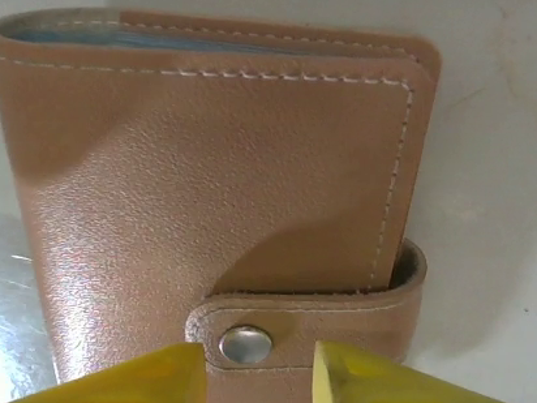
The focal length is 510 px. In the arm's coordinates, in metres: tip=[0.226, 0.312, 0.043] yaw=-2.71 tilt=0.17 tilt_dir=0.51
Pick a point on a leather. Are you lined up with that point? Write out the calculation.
Leather: pixel (205, 192)
Spot straight below the gripper: (262, 358)
Error right in the picture ≈ -0.010 m
Error up in the picture ≈ 0.033 m
Picture right, in the arm's axes = (cos(yaw), sin(yaw)) = (cos(-2.71), sin(-2.71)) = (-0.908, -0.418)
Picture up, in the arm's axes = (-sin(yaw), cos(yaw)) = (0.418, -0.908)
Move = error right × picture right + error up × picture up = -0.010 × (-0.908, -0.418) + 0.033 × (0.418, -0.908) = (0.023, -0.026) m
Goal = tip + move = (0.226, 0.312) + (0.023, -0.026) = (0.249, 0.286) m
Length of the move = √(0.023² + (-0.026)²) = 0.035 m
Lined up (within 0.02 m)? 0.035 ≥ 0.02, so no
